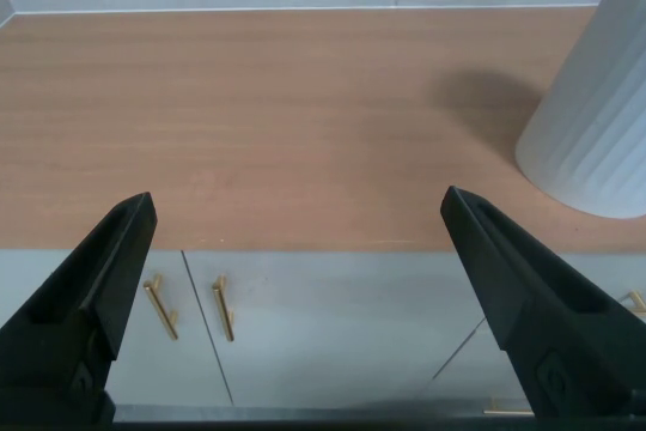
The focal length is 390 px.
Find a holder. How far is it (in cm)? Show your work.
Pixel: (596, 120)
Opposite edges: (585, 29), (585, 211)
Apparent span = 211 - 29 = 182 px
True span ≈ 18.8 cm
Distance = focal length · true span / apparent span = 390 · 18.8 / 182 = 40.3 cm
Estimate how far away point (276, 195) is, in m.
0.45
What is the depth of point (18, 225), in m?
0.42
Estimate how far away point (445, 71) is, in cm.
64.4
